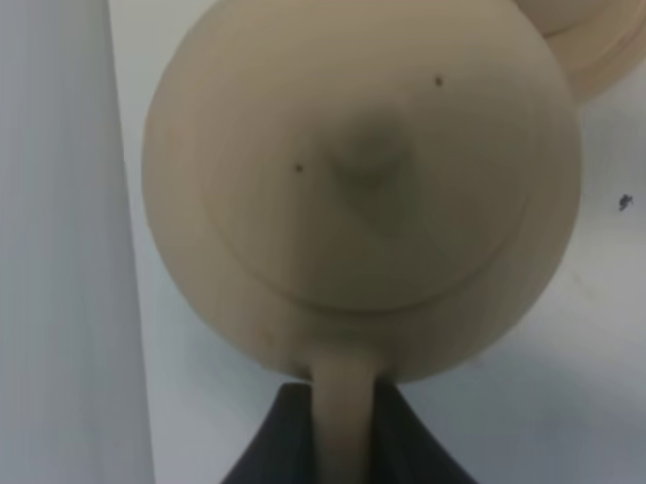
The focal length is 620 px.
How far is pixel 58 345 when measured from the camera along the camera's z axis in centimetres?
27.8

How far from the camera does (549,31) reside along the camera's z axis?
163 mm

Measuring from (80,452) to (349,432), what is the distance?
0.214 metres

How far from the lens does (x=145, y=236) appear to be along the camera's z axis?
0.867 feet

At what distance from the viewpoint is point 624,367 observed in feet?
0.577

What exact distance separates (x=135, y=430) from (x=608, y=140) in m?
0.215

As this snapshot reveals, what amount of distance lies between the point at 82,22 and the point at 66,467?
0.641ft

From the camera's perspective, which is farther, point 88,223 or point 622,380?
point 88,223

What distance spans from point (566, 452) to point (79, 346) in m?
0.201

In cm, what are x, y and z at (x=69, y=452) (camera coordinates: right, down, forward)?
(-11.0, 9.1, 27.2)

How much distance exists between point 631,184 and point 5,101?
245mm

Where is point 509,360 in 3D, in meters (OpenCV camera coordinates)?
(0.058, 0.037, 0.196)

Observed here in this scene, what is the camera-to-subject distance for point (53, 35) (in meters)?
0.277

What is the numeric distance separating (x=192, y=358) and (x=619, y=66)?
0.187 meters

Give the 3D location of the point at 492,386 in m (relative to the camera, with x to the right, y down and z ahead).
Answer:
(0.054, 0.046, 0.199)

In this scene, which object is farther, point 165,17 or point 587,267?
point 165,17

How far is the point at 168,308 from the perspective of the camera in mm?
261

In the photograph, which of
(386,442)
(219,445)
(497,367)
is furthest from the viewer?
(219,445)

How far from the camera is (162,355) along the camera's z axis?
264mm

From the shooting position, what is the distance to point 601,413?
18.0 cm

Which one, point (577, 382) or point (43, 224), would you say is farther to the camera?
point (43, 224)

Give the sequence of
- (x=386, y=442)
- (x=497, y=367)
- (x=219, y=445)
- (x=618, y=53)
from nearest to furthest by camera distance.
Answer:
(x=386, y=442), (x=618, y=53), (x=497, y=367), (x=219, y=445)

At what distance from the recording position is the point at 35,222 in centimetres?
27.8
